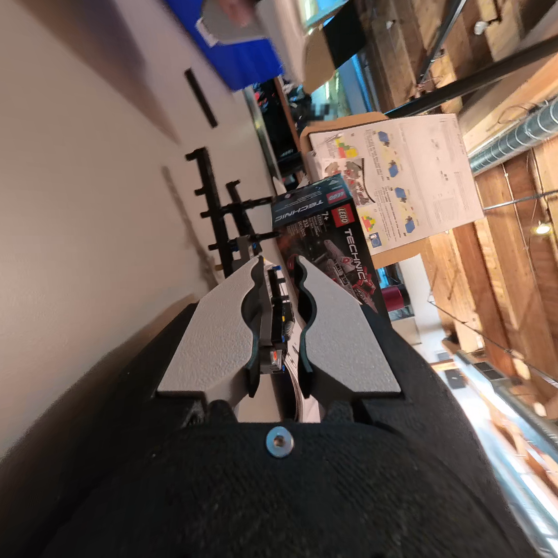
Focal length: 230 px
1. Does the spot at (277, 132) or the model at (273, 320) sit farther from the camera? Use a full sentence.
Of the two, the spot at (277, 132) and the model at (273, 320), the farther is the spot at (277, 132).
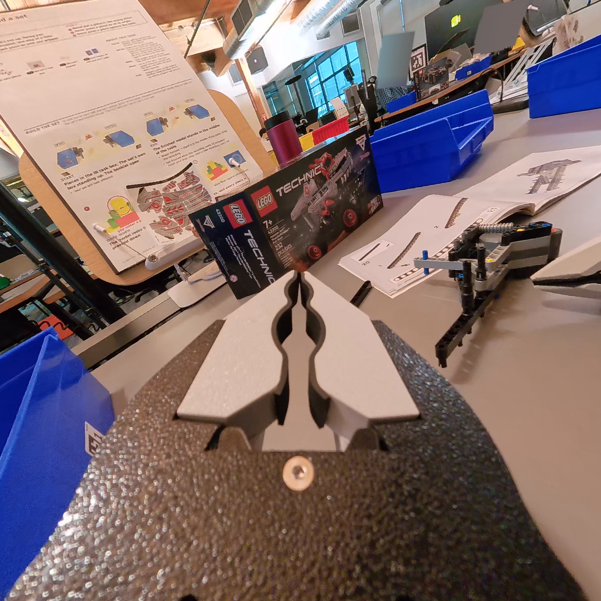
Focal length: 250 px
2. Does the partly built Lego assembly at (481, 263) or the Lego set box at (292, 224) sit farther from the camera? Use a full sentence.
Of the two, the partly built Lego assembly at (481, 263) and the Lego set box at (292, 224), the farther is the Lego set box.
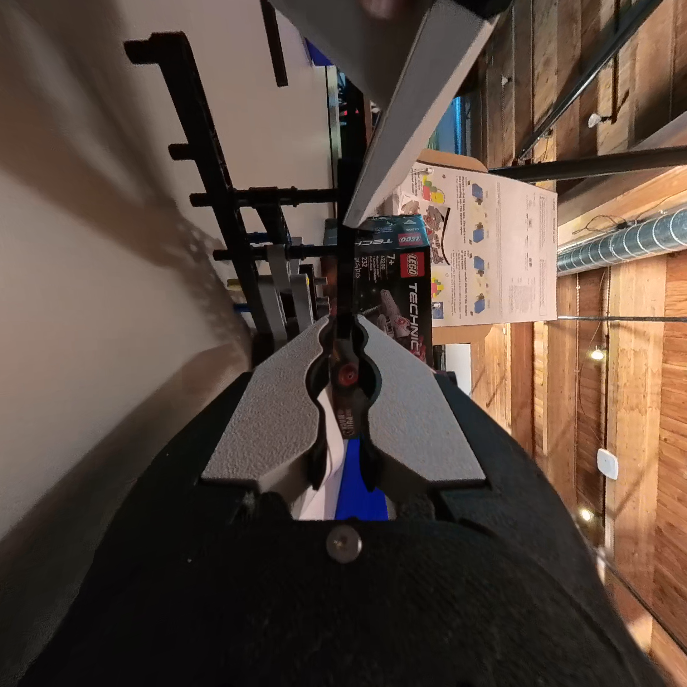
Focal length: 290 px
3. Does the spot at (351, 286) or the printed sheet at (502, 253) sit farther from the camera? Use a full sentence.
Of the two, the spot at (351, 286) and the printed sheet at (502, 253), the farther is the printed sheet at (502, 253).
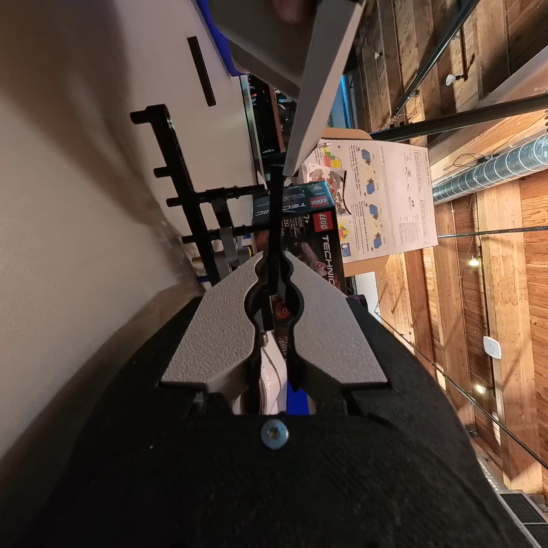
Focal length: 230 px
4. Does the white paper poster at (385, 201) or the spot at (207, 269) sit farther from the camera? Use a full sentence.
Of the two, the white paper poster at (385, 201) and the spot at (207, 269), the farther is the white paper poster at (385, 201).
